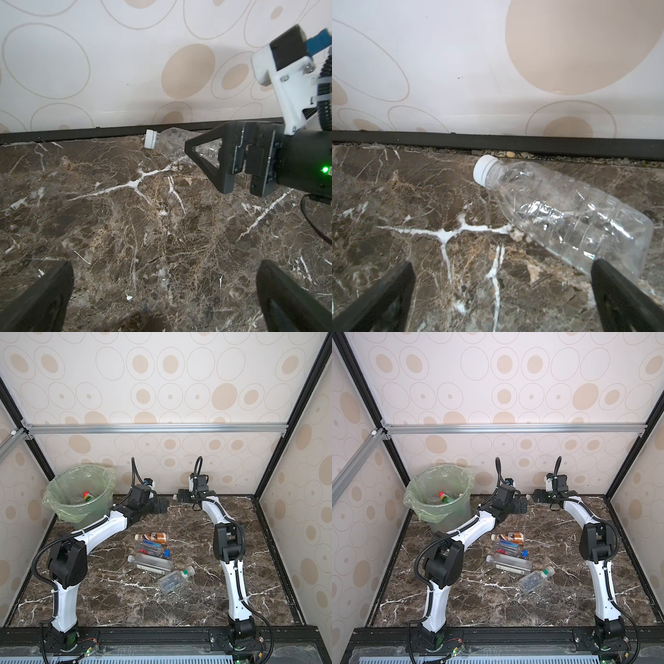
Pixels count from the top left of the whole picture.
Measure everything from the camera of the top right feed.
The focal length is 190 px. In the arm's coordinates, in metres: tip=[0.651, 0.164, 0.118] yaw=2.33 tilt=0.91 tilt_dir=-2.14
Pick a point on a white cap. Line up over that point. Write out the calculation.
White cap: pixel (484, 170)
Going straight down, the gripper lands at: (529, 260)
Offset right in the picture ≈ -0.036 m
Offset up in the picture ≈ 0.080 m
Picture right, in the arm's axes = (cos(yaw), sin(yaw)) = (cos(2.33), sin(2.33)) = (-0.688, 0.725)
Picture up, in the arm's axes = (-sin(yaw), cos(yaw)) = (-0.725, -0.688)
Move = offset right * picture right + offset up * picture up = -0.036 * (-0.688, 0.725) + 0.080 * (-0.725, -0.688) = (-0.033, -0.081) m
New position = tip + move = (0.651, 0.164) + (-0.033, -0.081) = (0.618, 0.083) m
Length of the move = sqrt((-0.033)^2 + (-0.081)^2) = 0.087 m
Lined up before the move (within 0.02 m)? 0.087 >= 0.02, so no
